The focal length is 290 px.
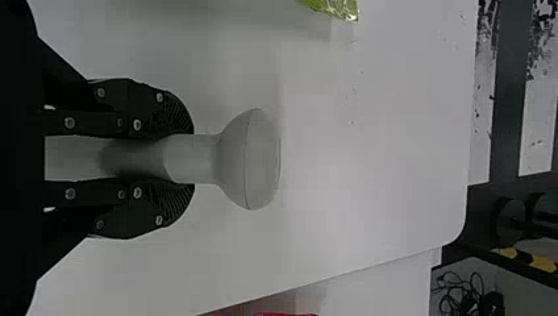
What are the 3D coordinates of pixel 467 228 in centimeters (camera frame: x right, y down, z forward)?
(109.2, 42.5, 168.0)

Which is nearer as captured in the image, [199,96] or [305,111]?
[199,96]

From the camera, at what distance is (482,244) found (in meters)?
1.760

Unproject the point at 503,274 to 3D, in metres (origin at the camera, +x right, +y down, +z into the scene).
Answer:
(1.423, 0.763, 1.834)

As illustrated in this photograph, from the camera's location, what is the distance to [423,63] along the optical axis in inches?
14.22

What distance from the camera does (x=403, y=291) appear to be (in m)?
0.436

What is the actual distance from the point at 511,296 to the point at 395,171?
6.966 ft

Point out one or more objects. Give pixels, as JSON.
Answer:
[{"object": "scanner", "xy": [250, 158]}]

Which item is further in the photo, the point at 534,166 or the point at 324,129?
the point at 534,166

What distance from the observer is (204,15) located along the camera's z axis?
0.811 feet

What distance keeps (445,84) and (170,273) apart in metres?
0.398

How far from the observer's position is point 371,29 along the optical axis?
323 mm

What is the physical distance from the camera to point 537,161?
1.936 metres

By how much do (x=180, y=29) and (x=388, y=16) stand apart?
235 millimetres

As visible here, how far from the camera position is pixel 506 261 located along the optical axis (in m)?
1.134

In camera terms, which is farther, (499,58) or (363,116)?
(499,58)

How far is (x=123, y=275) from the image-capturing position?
9.44 inches

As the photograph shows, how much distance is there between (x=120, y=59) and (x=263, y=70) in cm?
12.1
